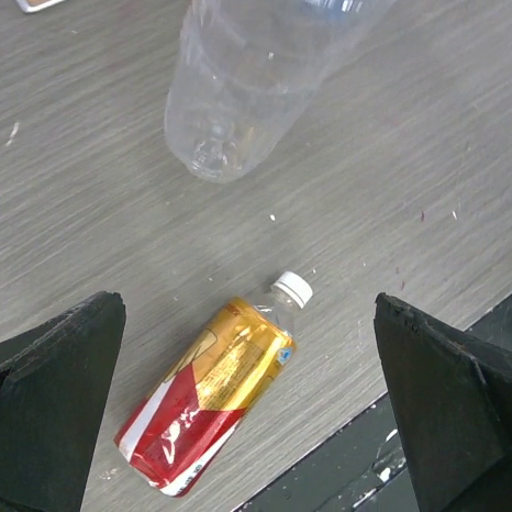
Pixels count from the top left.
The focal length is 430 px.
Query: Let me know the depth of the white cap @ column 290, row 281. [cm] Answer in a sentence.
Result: The white cap @ column 290, row 281 is at a depth of 34.7 cm.
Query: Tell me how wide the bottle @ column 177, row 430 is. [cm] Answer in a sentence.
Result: The physical width of the bottle @ column 177, row 430 comes out to 6.3 cm.
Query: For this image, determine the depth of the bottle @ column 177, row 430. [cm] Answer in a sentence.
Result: The bottle @ column 177, row 430 is at a depth of 29.5 cm.
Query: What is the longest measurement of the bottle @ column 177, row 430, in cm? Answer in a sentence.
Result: The physical length of the bottle @ column 177, row 430 comes to roughly 18.0 cm.
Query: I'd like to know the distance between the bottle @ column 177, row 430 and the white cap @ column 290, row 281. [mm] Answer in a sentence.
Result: The distance of the bottle @ column 177, row 430 from the white cap @ column 290, row 281 is about 138 mm.
